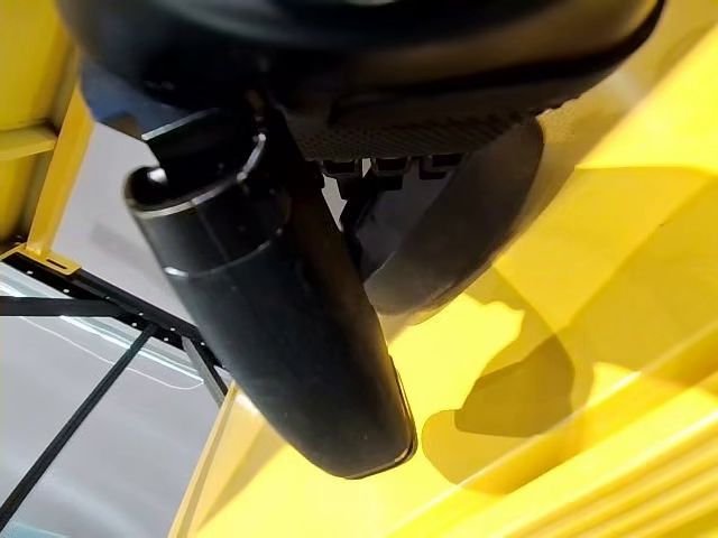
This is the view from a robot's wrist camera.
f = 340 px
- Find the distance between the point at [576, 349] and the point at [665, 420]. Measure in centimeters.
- 3.4 cm
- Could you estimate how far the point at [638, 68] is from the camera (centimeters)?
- 16.6 cm
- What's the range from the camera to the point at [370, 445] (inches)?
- 2.7 in
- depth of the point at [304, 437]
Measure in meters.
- 0.065 m
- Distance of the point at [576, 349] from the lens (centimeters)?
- 11.0 cm
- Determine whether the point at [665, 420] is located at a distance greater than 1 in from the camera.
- Yes
